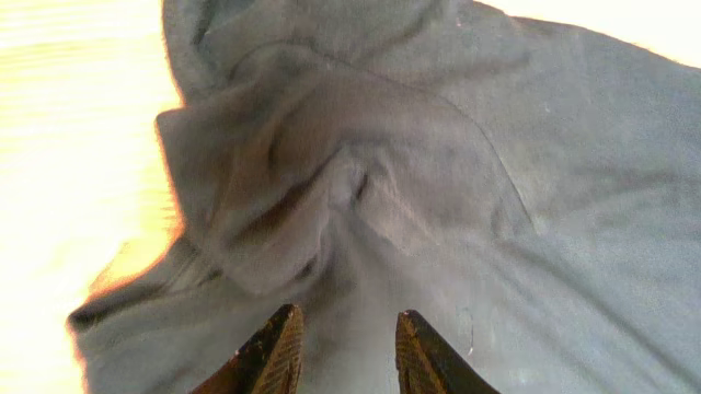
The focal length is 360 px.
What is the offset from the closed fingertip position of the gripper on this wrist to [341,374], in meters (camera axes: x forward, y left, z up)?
(0.093, 0.005, -0.060)

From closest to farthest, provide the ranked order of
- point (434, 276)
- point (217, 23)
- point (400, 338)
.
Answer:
point (400, 338) < point (217, 23) < point (434, 276)

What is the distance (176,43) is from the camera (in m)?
0.153

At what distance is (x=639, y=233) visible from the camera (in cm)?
17.5

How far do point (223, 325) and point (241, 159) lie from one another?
0.086 m

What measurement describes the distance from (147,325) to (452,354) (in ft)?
0.553

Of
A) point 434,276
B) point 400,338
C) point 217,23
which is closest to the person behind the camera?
point 400,338

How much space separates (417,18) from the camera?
0.507ft

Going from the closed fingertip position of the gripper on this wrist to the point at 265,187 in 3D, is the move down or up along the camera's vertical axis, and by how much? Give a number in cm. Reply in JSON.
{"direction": "up", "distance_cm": 3.9}

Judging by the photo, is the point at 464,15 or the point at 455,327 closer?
the point at 464,15

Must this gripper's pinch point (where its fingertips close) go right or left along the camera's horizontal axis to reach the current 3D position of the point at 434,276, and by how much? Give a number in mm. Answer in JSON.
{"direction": "right", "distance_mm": 42}

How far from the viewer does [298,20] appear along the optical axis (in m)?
0.154

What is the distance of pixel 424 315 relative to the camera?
18.3cm

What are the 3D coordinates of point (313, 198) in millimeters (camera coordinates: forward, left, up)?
(169, 18, 0)

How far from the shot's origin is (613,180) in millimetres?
169

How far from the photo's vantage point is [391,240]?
0.175 metres

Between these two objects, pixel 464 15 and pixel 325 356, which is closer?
pixel 464 15

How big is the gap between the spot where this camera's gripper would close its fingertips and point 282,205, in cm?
8.6

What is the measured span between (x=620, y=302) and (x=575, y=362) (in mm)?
40

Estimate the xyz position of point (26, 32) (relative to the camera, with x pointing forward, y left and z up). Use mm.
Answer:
(152, 140, 71)

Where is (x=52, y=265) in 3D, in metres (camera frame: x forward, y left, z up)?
(0.172, 0.146, -0.033)

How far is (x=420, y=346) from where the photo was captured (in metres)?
0.070

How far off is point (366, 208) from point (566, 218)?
0.098m

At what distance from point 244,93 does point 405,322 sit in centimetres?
12.2

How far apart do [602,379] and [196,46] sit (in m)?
0.266

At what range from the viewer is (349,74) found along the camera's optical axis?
0.159 meters
